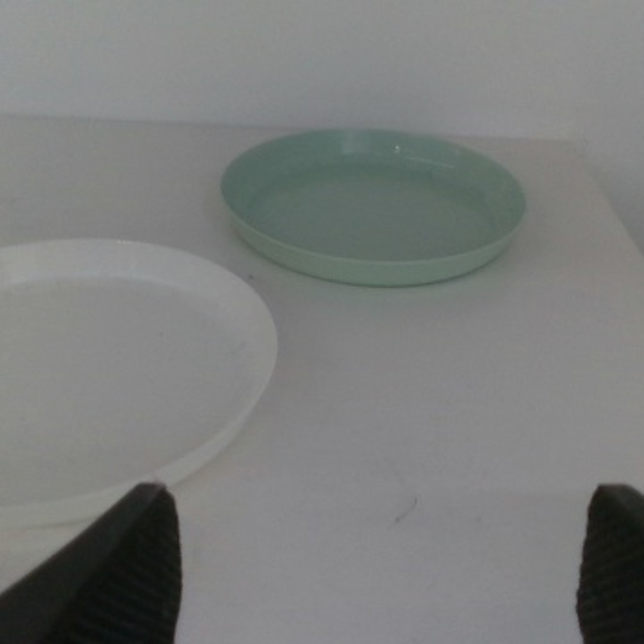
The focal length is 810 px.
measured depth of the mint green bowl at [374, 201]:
53.7 cm
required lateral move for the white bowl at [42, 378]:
left
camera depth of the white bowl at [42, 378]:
36.6 cm
